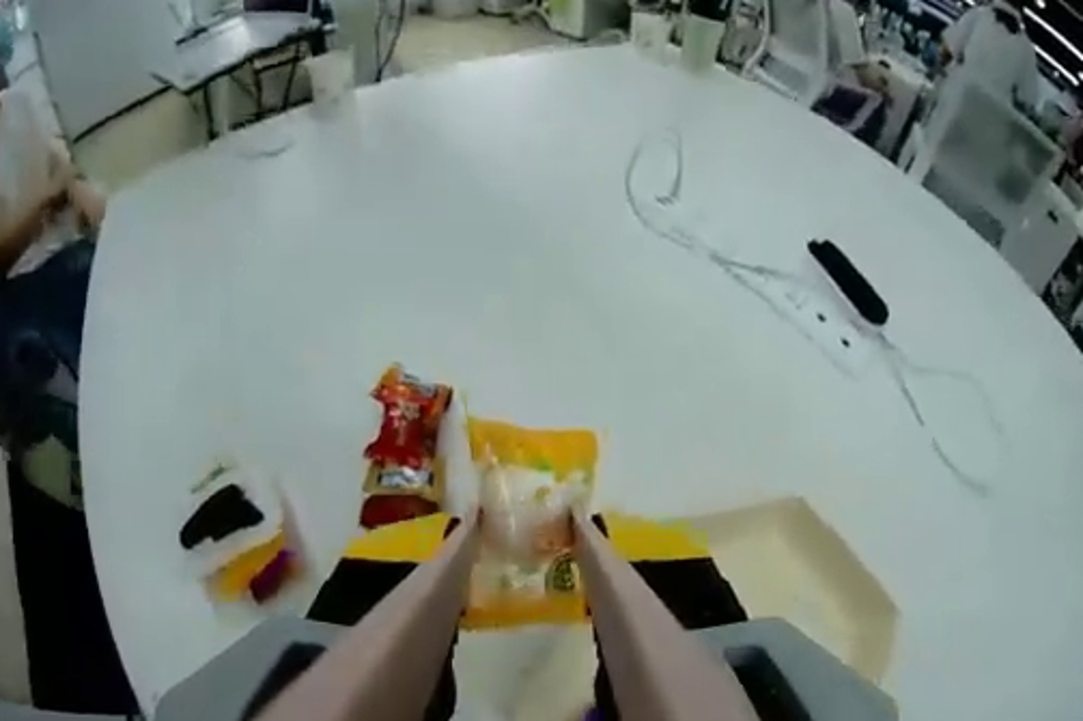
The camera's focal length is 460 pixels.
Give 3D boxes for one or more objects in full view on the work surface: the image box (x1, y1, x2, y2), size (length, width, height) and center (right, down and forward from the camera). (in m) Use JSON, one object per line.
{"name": "red snack packet", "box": [364, 366, 452, 467], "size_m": [0.054, 0.038, 0.050], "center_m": [-0.073, 0.040, 0.246]}

